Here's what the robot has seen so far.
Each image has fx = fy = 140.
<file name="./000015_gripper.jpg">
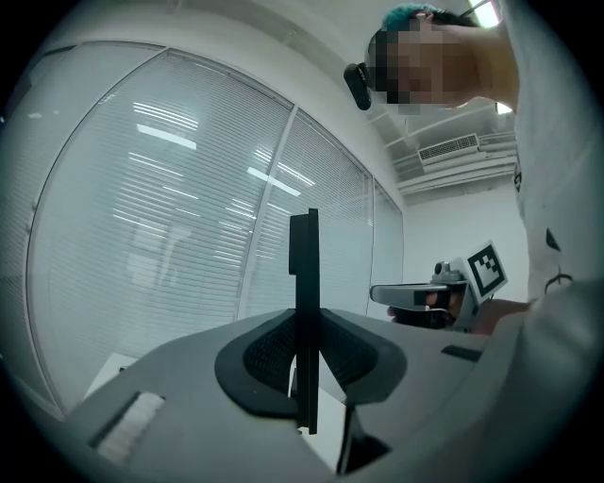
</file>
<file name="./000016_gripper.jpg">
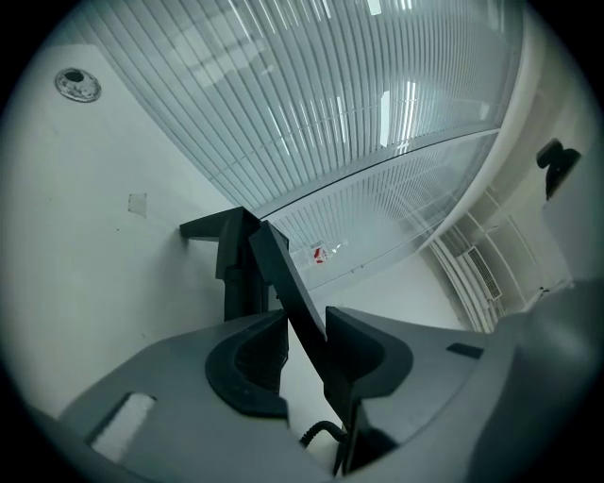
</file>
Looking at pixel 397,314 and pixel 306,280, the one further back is pixel 397,314.
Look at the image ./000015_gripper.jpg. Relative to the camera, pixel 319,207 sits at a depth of 35.5 in.
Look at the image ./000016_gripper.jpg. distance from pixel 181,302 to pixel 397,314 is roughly 107.5 in
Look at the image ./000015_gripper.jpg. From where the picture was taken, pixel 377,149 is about 65.7 in away.
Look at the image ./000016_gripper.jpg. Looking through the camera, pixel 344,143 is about 12.6 in away.
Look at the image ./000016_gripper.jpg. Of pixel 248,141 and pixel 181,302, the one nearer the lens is pixel 181,302.
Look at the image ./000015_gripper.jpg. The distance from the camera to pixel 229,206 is 22.8 in.
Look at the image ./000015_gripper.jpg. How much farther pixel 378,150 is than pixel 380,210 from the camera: 8.7 in.
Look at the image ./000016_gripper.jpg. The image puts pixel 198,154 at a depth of 8.8 in.
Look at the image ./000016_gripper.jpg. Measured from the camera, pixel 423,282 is 79.4 in away.
